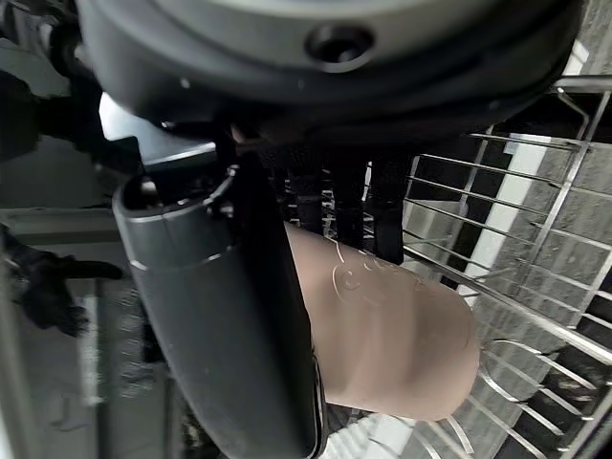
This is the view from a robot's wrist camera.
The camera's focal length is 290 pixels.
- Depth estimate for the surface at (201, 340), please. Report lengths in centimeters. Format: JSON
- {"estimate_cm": 6.6}
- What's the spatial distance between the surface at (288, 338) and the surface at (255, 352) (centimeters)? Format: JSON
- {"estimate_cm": 0.9}
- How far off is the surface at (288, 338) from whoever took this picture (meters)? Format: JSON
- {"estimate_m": 0.074}
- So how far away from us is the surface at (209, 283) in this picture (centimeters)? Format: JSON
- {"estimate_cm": 6.0}
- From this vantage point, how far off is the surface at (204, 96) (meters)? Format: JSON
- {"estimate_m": 0.051}
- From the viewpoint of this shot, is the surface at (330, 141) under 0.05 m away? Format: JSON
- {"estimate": false}
